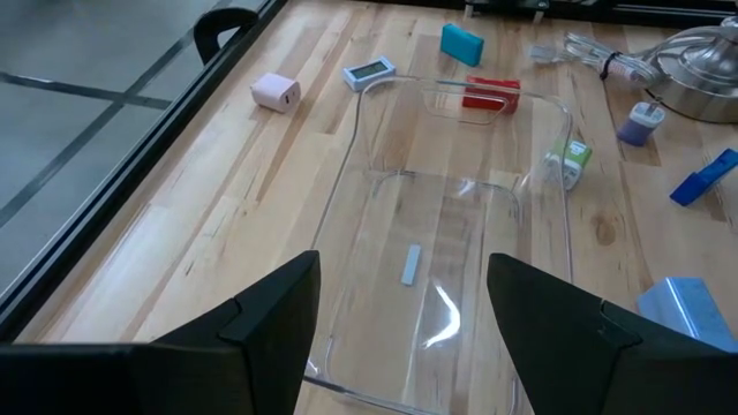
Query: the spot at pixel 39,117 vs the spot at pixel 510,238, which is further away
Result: The spot at pixel 39,117 is the farther one.
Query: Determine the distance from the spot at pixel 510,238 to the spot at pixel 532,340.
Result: roughly 11.5 inches
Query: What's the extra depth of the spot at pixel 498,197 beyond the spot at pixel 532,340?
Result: Depth difference is 11.9 inches.
